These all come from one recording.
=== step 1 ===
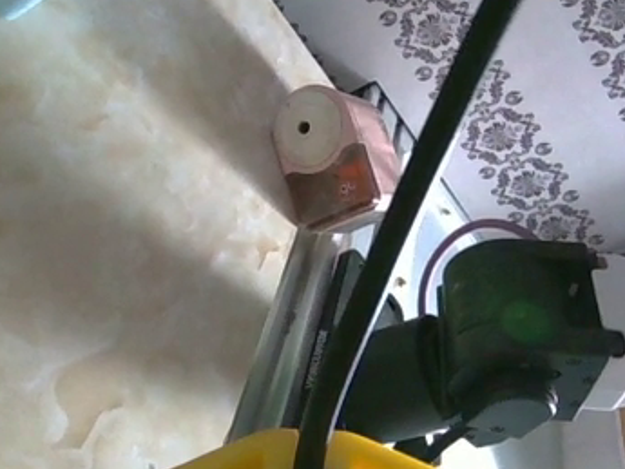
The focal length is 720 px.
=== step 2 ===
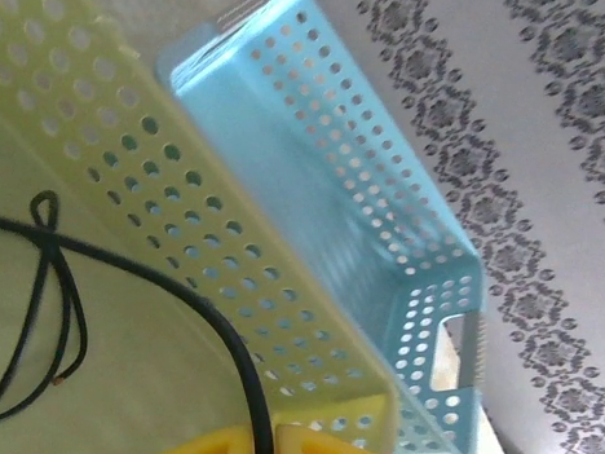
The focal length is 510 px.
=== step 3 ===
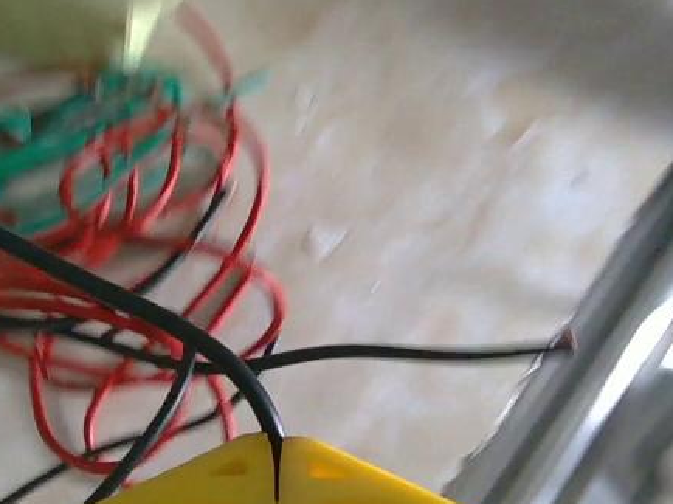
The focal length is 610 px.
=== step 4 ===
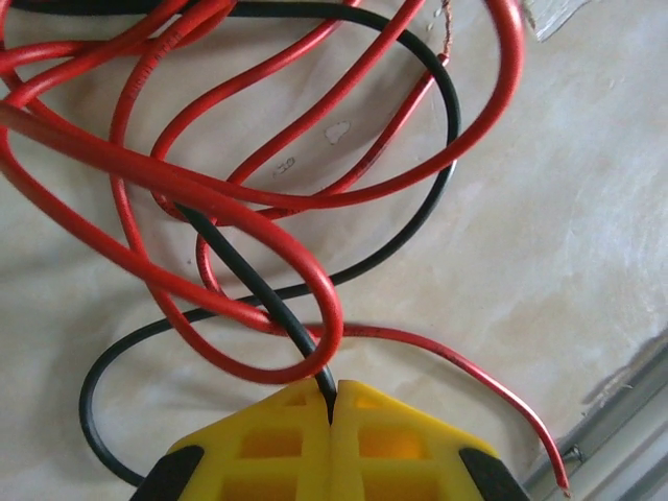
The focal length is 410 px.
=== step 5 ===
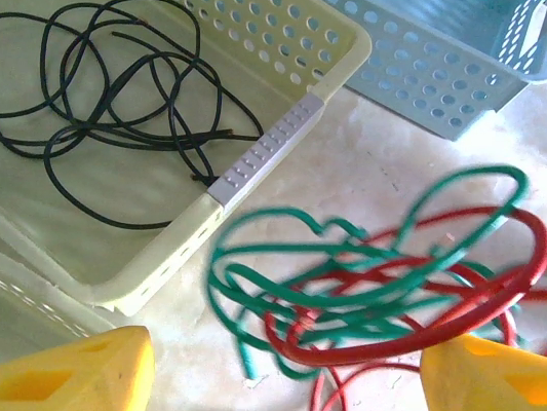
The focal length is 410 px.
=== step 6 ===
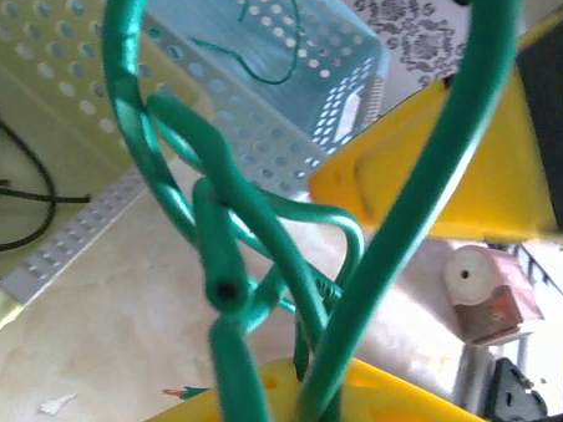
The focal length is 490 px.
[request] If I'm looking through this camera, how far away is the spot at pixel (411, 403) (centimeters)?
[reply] Looks like 7.3 centimeters.
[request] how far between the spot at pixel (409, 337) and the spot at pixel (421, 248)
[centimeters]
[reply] Roughly 11.0 centimeters.
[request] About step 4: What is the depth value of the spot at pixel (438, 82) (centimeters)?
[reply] I'd say 10.2 centimeters.
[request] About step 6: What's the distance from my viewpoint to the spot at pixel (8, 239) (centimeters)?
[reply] Roughly 24.3 centimeters.
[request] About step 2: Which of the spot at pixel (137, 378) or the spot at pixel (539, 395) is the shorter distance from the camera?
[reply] The spot at pixel (137, 378).
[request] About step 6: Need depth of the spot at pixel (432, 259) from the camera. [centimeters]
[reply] Approximately 47.5 centimeters.
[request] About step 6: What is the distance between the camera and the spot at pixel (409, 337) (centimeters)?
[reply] About 39.3 centimeters.
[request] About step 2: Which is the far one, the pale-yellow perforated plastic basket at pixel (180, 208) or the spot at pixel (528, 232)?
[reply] Looks like the spot at pixel (528, 232).
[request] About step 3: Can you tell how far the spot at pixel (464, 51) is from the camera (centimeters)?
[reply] Looks like 26.7 centimeters.
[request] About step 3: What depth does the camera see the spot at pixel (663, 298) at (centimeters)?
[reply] Around 28.6 centimeters.
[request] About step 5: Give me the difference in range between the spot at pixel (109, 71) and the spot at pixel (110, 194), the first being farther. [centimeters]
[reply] Just about 4.2 centimeters.
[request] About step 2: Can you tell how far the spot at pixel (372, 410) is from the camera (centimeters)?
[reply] 26.5 centimeters, roughly.
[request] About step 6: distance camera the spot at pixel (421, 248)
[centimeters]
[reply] 47.4 centimeters.
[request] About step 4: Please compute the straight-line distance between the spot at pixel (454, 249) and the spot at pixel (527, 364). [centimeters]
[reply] They're about 4.6 centimeters apart.
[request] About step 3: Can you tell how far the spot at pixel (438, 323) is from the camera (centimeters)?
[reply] It's about 24.7 centimeters away.
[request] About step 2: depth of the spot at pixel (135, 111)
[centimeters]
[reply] I'd estimate 22.1 centimeters.
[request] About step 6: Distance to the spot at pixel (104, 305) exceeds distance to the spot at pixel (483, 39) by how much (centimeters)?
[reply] It's 21.2 centimeters farther away.
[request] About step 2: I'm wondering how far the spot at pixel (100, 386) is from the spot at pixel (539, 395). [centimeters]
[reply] 54.2 centimeters or so.
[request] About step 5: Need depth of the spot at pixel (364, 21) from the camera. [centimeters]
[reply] Roughly 26.4 centimeters.
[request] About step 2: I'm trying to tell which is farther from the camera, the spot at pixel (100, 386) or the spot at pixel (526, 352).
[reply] The spot at pixel (526, 352) is further.
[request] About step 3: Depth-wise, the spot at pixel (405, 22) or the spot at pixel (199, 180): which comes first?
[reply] Should be the spot at pixel (199, 180).
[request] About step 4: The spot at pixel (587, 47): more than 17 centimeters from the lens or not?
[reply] No
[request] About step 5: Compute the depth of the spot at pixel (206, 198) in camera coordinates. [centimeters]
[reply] 17.2 centimeters or so.
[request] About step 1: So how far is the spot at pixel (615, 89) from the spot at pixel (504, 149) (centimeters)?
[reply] 10.6 centimeters
